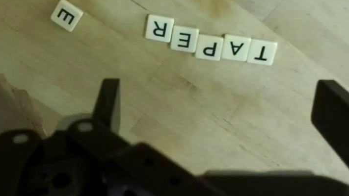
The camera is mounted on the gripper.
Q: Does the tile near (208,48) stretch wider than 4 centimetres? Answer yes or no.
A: no
